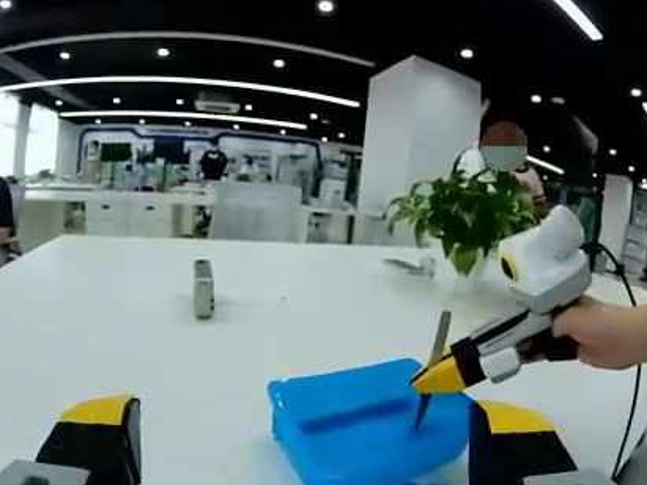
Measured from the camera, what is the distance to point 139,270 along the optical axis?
0.677 metres

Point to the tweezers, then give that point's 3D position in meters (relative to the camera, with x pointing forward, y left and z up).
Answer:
[438,340], at (0.276, -0.103, -0.088)

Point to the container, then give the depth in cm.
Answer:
[359, 430], 28.5 cm

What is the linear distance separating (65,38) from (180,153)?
2614 mm

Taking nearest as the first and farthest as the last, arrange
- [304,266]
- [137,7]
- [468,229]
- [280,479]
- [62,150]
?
[280,479], [468,229], [304,266], [137,7], [62,150]

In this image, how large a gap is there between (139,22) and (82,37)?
0.784 meters

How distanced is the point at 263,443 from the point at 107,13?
12.606 feet

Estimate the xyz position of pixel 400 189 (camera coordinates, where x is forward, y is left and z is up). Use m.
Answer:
(3.102, -0.741, 0.501)

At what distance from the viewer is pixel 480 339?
0.904ft

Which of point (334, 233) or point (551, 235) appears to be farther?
point (334, 233)

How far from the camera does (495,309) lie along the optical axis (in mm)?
680

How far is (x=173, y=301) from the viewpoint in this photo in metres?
0.544

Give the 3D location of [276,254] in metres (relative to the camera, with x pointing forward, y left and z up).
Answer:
(0.997, 0.142, -0.036)

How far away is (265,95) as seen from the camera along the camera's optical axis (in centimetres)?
479.5

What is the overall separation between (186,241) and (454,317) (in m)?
0.830

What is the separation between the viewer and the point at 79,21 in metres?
2.198

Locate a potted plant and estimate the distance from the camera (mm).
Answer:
(463, 211), 704 mm

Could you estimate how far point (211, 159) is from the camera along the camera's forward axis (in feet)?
15.463

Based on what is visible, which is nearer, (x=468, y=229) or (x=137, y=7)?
(x=468, y=229)

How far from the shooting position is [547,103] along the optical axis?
11.054 feet
